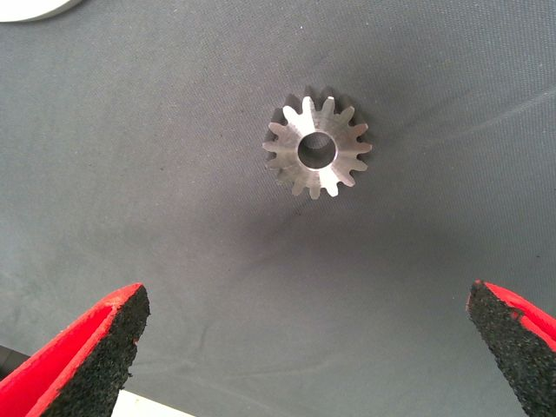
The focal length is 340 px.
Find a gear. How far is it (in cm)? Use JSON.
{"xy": [317, 148], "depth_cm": 14.1}
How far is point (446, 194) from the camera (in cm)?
16.1
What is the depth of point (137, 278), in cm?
20.4
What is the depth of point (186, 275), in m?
0.199
